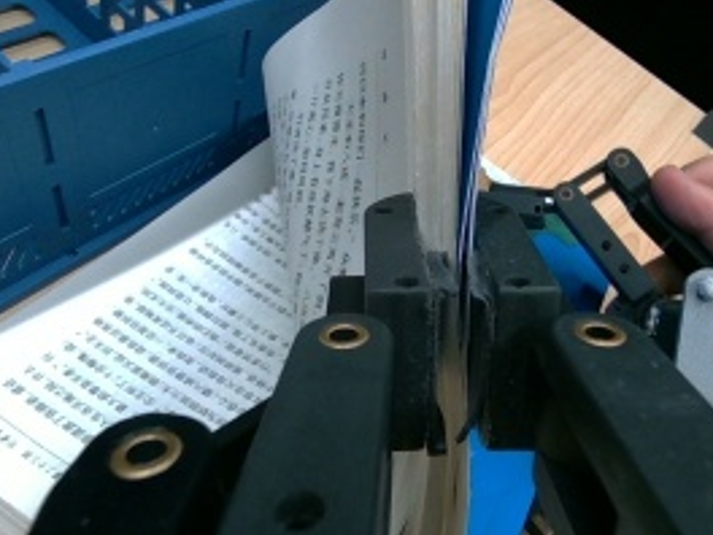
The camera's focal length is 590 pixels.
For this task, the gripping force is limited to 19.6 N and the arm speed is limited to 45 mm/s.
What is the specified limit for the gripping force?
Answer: 19.6 N
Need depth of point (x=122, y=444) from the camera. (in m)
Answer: 0.063m
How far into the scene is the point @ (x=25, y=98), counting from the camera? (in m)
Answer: 0.170m
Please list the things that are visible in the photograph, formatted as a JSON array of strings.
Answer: ["open book", "plastic basket", "black gripper jaws", "second black gripper", "hand", "wooden table"]
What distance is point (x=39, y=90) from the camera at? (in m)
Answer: 0.171m
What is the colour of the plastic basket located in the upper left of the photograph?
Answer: Dark blue
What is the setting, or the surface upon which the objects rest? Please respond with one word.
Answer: Table
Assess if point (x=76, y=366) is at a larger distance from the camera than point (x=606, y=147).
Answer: No
